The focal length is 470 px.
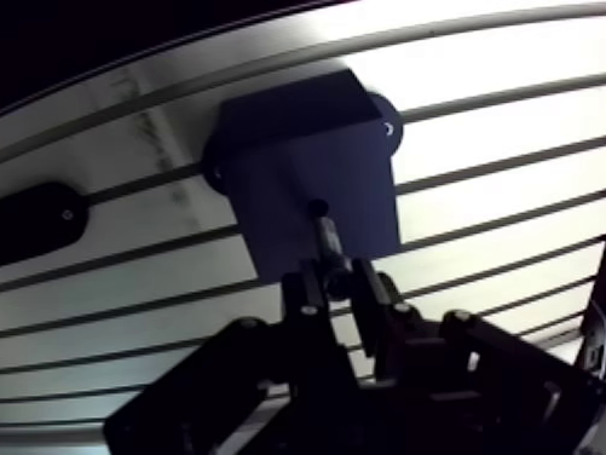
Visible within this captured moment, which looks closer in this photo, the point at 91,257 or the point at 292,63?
the point at 292,63

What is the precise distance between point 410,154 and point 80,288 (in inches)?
9.97

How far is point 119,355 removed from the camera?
370mm

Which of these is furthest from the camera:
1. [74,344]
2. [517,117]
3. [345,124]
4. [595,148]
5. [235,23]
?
[74,344]

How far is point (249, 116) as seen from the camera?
22.1 centimetres

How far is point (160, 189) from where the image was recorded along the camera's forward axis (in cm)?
27.7

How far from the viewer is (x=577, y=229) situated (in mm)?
339

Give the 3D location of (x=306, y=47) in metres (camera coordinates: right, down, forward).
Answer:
(0.003, -0.096, 0.235)

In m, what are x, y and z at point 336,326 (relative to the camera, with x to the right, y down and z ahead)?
(0.028, 0.079, 0.369)

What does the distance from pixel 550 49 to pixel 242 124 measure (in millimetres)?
198

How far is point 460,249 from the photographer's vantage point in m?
0.34

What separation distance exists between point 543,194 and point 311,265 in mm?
231

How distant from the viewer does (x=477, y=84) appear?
0.841 feet

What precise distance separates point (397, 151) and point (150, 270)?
18.5cm

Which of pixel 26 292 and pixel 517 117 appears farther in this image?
pixel 26 292

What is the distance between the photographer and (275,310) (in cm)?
35.0

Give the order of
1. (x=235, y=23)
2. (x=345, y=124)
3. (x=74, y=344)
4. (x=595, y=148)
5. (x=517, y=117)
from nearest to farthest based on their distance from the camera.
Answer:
1. (x=345, y=124)
2. (x=235, y=23)
3. (x=517, y=117)
4. (x=595, y=148)
5. (x=74, y=344)

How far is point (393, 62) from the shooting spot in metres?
0.24

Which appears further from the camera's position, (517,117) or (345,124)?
(517,117)

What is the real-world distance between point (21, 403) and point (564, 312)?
1.875 feet

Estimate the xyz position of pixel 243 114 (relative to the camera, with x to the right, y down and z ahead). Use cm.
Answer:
(-2.9, -5.6, 22.4)

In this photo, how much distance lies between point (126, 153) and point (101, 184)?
29 millimetres

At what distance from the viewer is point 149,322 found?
1.135 feet
